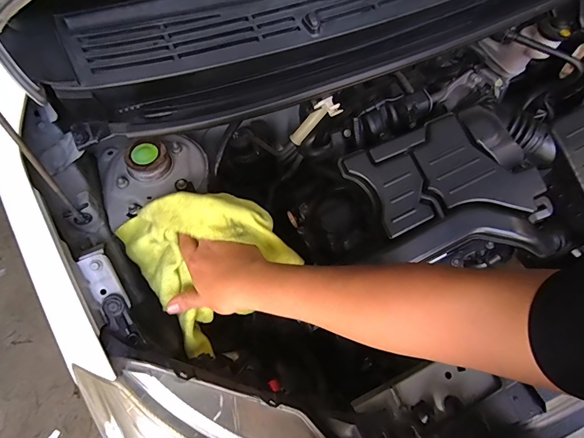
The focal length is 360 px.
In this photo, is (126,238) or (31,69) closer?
(31,69)

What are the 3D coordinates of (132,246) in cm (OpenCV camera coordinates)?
(-24.2, 4.2, 54.7)

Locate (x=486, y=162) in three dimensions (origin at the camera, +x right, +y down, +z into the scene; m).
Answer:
(0.300, -0.088, 0.557)

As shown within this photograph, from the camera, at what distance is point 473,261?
764 mm

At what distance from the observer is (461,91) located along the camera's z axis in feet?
2.15

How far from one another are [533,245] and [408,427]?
0.34 m

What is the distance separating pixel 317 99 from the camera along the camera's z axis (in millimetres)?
534

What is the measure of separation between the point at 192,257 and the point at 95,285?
12.7 cm

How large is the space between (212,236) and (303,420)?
0.899ft

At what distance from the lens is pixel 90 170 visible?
592 mm

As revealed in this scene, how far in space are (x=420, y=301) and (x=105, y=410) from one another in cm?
40.0

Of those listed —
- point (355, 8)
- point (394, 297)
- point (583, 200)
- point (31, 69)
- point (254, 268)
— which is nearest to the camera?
point (394, 297)

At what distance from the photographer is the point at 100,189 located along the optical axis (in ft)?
1.95

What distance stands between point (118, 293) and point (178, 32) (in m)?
0.36

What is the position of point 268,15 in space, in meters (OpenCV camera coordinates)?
(-0.034, -0.289, 0.511)

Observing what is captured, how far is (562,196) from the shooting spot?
0.60 metres

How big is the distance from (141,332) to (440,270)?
14.20 inches

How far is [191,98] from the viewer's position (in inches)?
21.06

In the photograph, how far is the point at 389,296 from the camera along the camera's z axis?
0.34 metres

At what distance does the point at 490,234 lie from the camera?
21.61 inches

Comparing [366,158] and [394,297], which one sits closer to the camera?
[394,297]

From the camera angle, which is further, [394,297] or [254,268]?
[254,268]

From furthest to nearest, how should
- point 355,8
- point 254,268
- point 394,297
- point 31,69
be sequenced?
point 355,8
point 31,69
point 254,268
point 394,297
